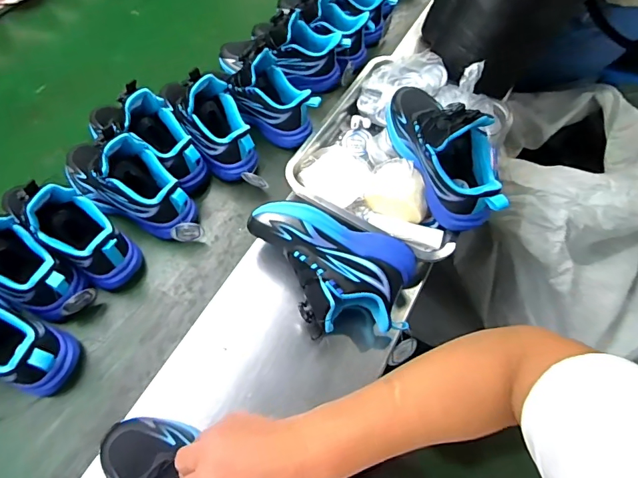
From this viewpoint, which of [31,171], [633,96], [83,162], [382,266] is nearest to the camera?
[382,266]

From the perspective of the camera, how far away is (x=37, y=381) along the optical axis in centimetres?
47.3

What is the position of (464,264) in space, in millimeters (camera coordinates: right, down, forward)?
(332, 55, 1017)

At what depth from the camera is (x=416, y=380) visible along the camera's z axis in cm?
34.7

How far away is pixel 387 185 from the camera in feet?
2.079

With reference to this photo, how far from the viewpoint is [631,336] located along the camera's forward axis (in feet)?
3.254

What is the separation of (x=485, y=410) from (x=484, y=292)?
0.724m

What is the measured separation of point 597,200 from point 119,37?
1.081 meters

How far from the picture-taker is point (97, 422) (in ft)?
1.658

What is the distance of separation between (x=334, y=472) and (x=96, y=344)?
378 mm

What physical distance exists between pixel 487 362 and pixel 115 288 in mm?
473

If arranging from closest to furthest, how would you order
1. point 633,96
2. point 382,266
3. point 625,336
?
point 382,266
point 625,336
point 633,96

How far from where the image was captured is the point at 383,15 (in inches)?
35.17

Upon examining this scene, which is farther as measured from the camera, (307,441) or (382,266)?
(382,266)

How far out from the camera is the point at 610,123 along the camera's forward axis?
3.839ft

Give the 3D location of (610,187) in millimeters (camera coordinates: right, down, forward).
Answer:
(598, -111, 926)

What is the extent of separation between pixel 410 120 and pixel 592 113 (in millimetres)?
879

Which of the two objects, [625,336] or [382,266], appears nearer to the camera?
[382,266]

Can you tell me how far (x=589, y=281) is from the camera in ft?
3.235

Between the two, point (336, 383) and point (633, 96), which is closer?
point (336, 383)

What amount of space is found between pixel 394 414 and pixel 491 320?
2.449ft

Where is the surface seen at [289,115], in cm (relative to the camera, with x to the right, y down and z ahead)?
(-4.9, -20.7, 67.6)

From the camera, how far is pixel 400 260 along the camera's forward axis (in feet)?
1.827
